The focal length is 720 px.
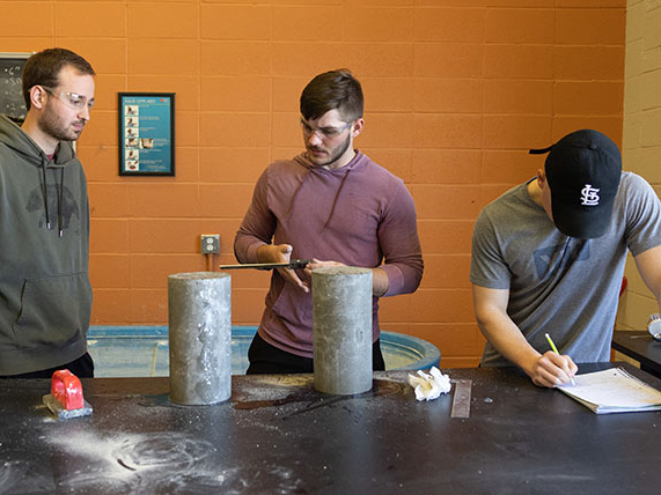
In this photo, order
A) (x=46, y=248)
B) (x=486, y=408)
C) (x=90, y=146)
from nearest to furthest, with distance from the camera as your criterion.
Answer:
(x=486, y=408) → (x=46, y=248) → (x=90, y=146)

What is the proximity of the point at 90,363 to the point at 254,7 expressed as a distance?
2.28 m

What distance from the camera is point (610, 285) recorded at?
75.1 inches

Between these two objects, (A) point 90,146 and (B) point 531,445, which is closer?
(B) point 531,445

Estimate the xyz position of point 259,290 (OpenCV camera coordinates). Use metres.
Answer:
(-0.38, 0.24, 3.91)

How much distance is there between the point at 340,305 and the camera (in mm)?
1583

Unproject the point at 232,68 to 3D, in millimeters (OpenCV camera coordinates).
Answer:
(-519, -943, 3792)

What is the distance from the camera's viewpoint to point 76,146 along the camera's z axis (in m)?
3.73

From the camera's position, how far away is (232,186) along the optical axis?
12.6 ft

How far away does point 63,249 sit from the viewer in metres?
2.07

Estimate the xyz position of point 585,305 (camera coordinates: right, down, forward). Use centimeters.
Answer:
(67, 15, 192)

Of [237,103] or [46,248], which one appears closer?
[46,248]

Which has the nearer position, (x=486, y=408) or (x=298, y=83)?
(x=486, y=408)

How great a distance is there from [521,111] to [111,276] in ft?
7.82

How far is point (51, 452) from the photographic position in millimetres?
1256

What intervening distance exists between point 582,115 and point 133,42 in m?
2.43

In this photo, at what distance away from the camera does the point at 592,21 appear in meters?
3.89

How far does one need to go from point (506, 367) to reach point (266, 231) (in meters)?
0.86

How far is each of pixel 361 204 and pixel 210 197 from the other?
6.10 feet

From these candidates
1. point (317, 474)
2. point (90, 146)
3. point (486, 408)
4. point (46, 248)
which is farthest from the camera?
point (90, 146)

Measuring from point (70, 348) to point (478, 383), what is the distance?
3.78 ft

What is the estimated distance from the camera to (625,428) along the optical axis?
140 cm

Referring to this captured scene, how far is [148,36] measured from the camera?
3745mm
